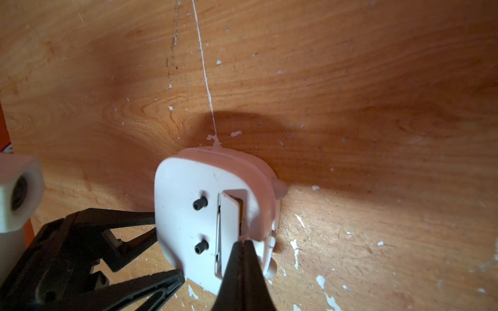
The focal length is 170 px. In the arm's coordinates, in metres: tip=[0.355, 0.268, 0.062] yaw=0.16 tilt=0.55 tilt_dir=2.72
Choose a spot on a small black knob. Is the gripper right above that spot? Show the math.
Small black knob: at (201, 203)
Spot straight below the gripper: (272, 211)
Offset right in the picture ≈ -0.030 m
Offset up in the picture ≈ 0.019 m
Picture right, in the arm's axes = (cos(yaw), sin(yaw)) = (cos(0.16), sin(0.16)) = (0.987, 0.159)
Picture up, in the arm's axes = (-sin(yaw), cos(yaw)) = (-0.159, 0.987)
Move = offset right * picture right + offset up * picture up = -0.030 * (0.987, 0.159) + 0.019 * (-0.159, 0.987) = (-0.033, 0.014) m
Target = tip + move = (0.355, 0.268) + (-0.033, 0.014) = (0.322, 0.282) m
Length of the move = sqrt((-0.033)^2 + 0.014^2) = 0.036 m
Lined up (within 0.02 m)? 0.036 >= 0.02, so no
